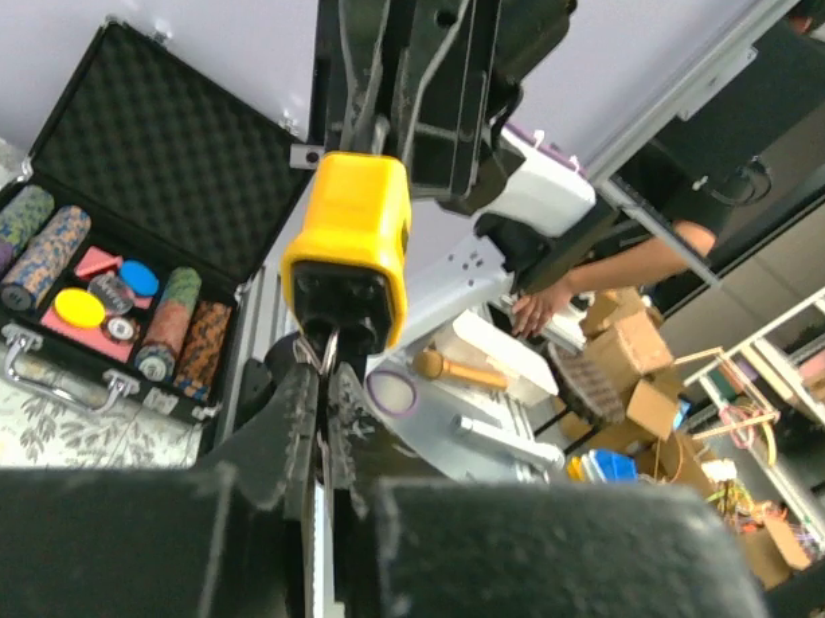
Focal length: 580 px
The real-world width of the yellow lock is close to 1 inch.
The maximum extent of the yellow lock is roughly 2 inches.
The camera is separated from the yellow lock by 5 inches.
